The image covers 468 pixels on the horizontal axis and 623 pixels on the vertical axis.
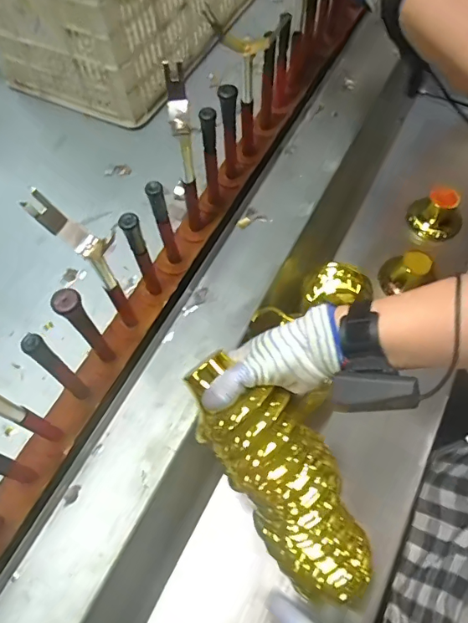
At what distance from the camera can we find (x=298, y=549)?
1.579 feet

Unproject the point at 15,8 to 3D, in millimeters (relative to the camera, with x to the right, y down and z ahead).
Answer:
(-314, -436, 674)

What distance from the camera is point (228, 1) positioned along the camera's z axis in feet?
2.758

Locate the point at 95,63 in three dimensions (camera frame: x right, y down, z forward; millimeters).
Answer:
(-203, -362, 686)

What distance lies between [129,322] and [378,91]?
558 millimetres

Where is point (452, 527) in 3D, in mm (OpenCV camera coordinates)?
(294, 291, 635)

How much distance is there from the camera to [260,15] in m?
0.883

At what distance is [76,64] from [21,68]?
148mm

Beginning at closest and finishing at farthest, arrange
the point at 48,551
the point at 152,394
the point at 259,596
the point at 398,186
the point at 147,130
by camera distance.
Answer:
the point at 48,551 → the point at 152,394 → the point at 259,596 → the point at 147,130 → the point at 398,186

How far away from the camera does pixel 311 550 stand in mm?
483

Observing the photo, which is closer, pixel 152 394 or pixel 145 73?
pixel 152 394

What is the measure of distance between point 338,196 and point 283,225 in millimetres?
378

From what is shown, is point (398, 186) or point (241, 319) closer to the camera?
point (241, 319)

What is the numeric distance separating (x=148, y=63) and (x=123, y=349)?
459 mm

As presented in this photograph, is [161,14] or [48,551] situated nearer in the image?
[48,551]

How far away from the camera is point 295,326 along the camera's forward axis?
44.3cm

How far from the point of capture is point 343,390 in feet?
1.343

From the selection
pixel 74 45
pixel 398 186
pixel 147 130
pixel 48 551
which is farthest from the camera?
pixel 398 186

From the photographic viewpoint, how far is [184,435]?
20.80 inches

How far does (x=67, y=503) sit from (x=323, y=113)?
25.96 inches

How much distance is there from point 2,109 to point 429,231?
2.502 ft

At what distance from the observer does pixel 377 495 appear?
0.695m

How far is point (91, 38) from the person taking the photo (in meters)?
0.645
